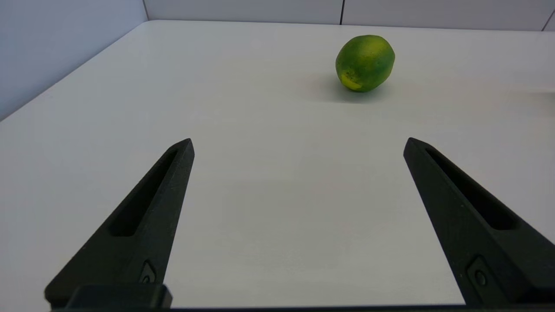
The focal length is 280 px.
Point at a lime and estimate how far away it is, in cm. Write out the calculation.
Location: (364, 63)
Edge pixels: (340, 80), (389, 44)
Size in pixels = √((389 − 340)² + (80 − 44)²) = 61 px
Real size ≈ 6.9 cm
Distance = focal length × real size / size in pixels = 280 × 6.9 / 61 = 31.7 cm
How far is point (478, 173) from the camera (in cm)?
24.7
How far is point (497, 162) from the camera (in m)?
0.26
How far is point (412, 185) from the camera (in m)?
0.23
